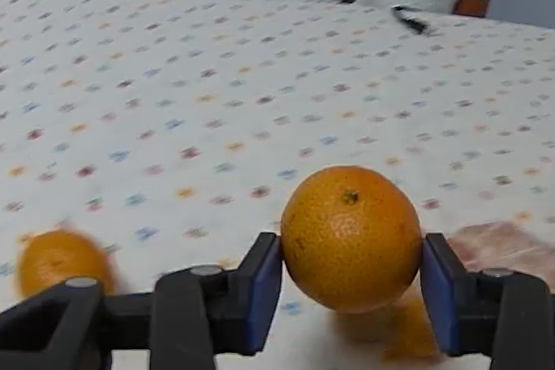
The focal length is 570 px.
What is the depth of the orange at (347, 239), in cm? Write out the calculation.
True span ≈ 3.5 cm
Opposite edges: (282, 239), (420, 239)
Span in pixels = 420 - 282 = 138 px
Distance from the camera = focal length · true span / span in pixels = 570 · 3.5 / 138 = 14.5 cm
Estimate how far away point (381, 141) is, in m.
0.333
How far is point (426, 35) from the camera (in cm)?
48.4
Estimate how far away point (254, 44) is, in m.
0.406
